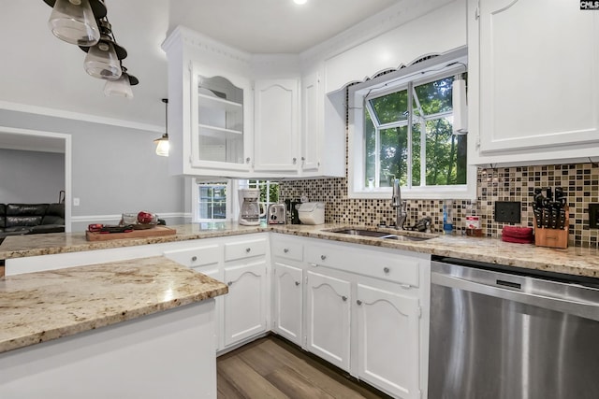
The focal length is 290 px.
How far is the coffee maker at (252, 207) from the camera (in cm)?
254.1
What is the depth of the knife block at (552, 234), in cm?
140.7
